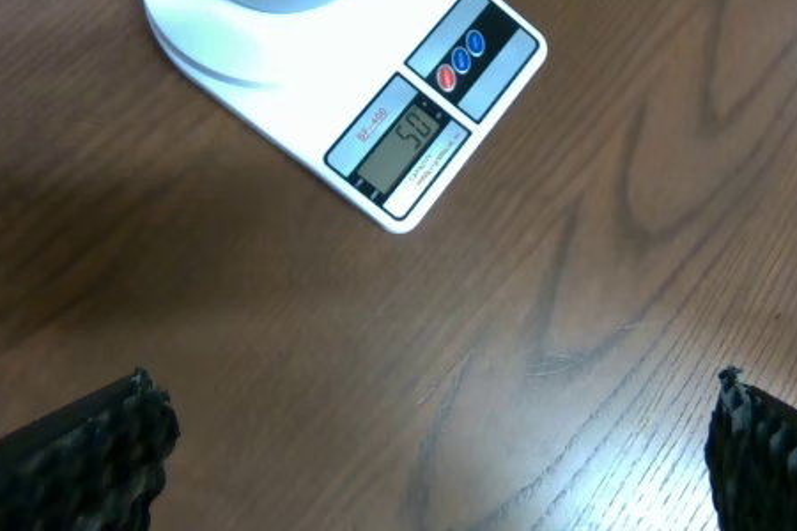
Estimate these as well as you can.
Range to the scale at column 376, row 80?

0.325 m

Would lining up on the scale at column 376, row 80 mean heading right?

no

